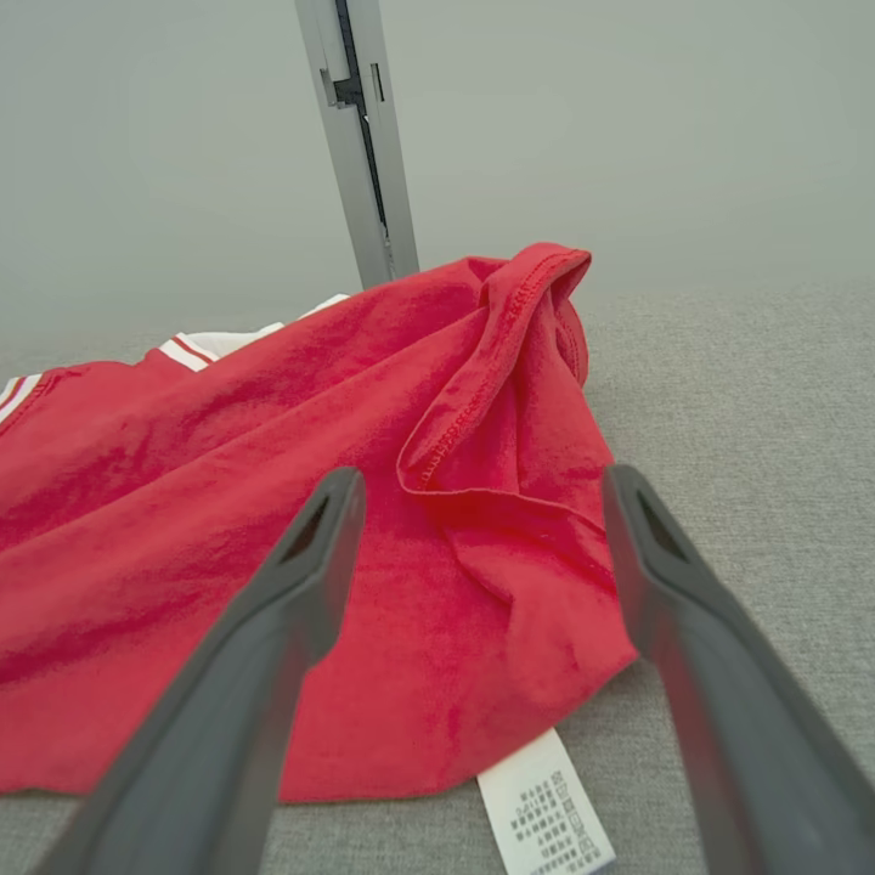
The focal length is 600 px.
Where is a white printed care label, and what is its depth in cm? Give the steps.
Position in the image: (549, 807)
Endpoints: (494, 838), (586, 794)
Apparent span = sqrt((586 - 494)^2 + (838 - 794)^2) = 102 px
True span ≈ 2.5 cm
Distance = focal length * true span / apparent span = 600 * 2.5 / 102 = 14.7 cm
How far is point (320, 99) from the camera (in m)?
0.616
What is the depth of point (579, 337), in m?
0.262
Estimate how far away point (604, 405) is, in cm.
28.7
